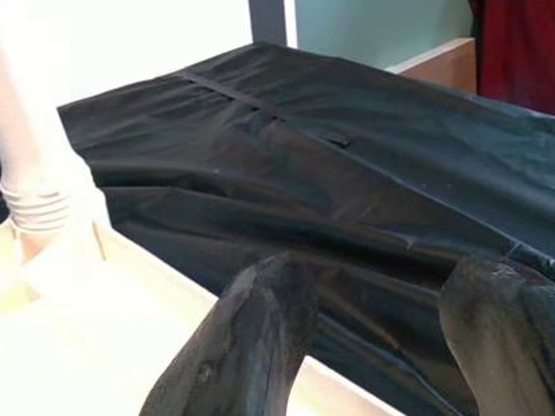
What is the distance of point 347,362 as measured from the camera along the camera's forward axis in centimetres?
28.9

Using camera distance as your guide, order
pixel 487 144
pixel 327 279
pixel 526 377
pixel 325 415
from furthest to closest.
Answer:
pixel 487 144 → pixel 327 279 → pixel 325 415 → pixel 526 377

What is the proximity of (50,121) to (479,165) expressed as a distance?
1.087 ft

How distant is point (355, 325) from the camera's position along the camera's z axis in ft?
1.030

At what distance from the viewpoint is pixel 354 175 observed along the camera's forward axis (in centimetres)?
45.4

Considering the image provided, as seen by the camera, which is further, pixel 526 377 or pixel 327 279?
pixel 327 279

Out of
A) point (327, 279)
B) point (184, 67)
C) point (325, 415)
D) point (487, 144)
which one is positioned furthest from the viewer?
point (184, 67)

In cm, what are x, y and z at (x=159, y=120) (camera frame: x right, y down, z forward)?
(-12.5, -9.3, 59.9)

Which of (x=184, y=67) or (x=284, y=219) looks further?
(x=184, y=67)

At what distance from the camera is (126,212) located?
44.9 cm

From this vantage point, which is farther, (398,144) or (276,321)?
(398,144)

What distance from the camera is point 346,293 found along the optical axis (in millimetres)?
342

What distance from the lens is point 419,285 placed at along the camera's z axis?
0.344m

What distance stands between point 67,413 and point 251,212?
201 millimetres

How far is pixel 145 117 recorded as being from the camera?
607 millimetres

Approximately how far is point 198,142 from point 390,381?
1.104ft

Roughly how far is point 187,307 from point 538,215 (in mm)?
263

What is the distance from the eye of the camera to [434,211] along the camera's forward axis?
401mm

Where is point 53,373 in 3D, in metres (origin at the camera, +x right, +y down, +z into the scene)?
(-0.117, 0.087, 0.298)

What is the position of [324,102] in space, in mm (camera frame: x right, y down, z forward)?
(52, -115, 600)

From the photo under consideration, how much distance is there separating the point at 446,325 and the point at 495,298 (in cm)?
2.3

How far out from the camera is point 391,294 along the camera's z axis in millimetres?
336

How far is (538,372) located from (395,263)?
30.4cm
